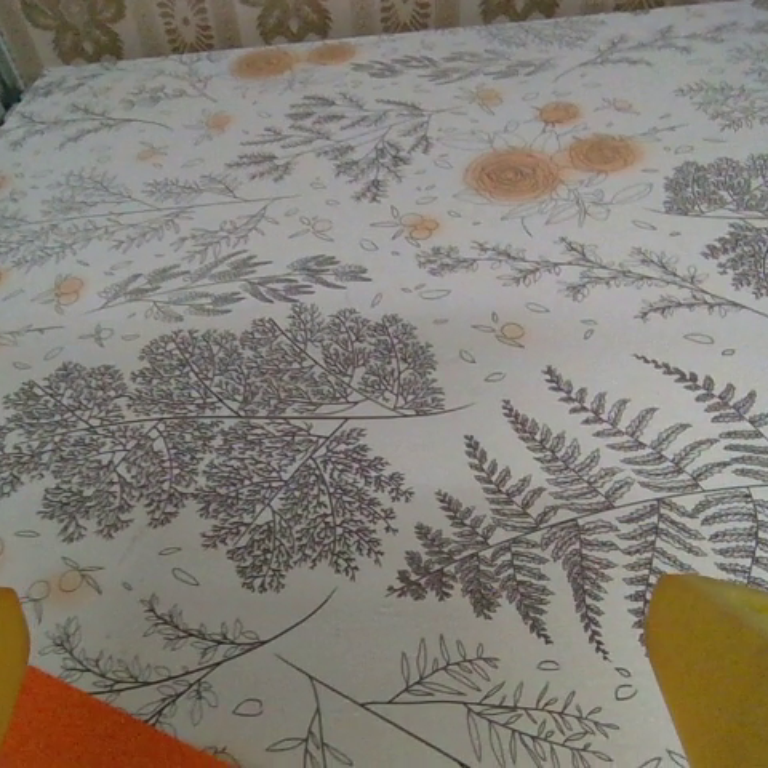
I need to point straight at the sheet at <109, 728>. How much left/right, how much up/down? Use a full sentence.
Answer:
To line the gripper up with the sheet at <109, 728>, it should move 2.1 inches left and 2.7 inches down.
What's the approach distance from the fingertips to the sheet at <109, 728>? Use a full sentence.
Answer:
The approach depth from the fingertips to the sheet at <109, 728> is about 1.1 inches.
